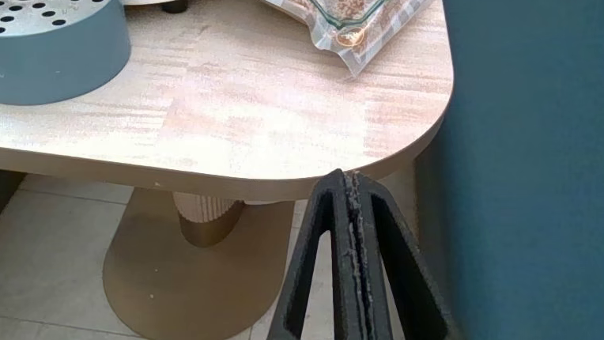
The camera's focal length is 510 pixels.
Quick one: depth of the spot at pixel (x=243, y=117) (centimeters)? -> approximately 34.0 centimetres
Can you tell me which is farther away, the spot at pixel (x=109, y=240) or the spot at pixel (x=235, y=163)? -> the spot at pixel (x=109, y=240)
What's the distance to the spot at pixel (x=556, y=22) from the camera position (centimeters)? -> approximately 109.4 centimetres
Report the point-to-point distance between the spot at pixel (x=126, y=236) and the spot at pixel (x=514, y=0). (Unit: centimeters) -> approximately 100.6 centimetres
